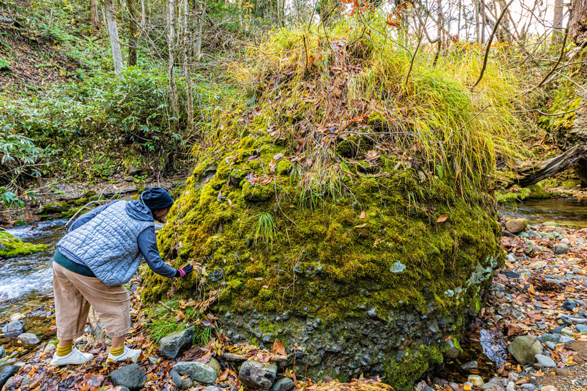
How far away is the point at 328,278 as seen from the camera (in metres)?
2.86

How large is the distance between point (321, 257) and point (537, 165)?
186 inches

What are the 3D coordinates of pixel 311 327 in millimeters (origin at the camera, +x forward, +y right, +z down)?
(2756, 173, 1272)

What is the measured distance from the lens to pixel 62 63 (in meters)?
12.7

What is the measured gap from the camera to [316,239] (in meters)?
3.04

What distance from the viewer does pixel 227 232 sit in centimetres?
334

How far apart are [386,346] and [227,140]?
10.9ft

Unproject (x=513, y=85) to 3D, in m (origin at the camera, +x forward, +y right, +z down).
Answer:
(4.76, 3.66, -1.83)

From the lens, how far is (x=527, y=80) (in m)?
6.21

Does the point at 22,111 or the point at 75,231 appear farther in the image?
the point at 22,111

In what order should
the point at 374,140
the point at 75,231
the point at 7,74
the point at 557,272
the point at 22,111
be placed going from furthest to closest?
the point at 7,74
the point at 22,111
the point at 557,272
the point at 374,140
the point at 75,231

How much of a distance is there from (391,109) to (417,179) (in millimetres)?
970

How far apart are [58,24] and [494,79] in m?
18.4

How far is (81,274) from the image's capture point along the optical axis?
2.52 meters

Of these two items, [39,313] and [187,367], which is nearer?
[187,367]

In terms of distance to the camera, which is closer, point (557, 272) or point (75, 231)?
point (75, 231)

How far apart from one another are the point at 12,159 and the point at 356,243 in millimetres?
8194

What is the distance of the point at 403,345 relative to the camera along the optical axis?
8.99 feet

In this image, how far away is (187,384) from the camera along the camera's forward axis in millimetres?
2533

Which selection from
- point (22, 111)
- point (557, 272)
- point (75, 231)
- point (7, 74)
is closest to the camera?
point (75, 231)

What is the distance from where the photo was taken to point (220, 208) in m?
3.52

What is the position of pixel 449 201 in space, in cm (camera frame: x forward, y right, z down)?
(329, 179, 7)

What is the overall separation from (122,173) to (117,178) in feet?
0.81
